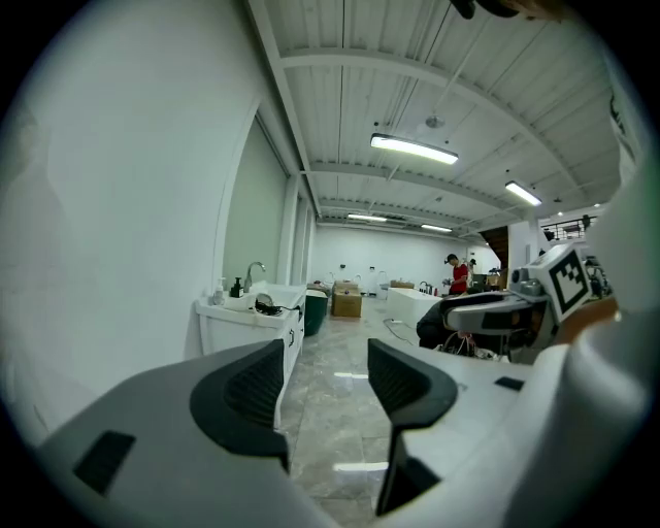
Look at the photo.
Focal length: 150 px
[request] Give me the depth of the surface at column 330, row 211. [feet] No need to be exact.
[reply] 15 feet
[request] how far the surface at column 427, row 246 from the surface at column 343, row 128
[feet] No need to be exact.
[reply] 14 feet
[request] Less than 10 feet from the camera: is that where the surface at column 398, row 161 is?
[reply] yes
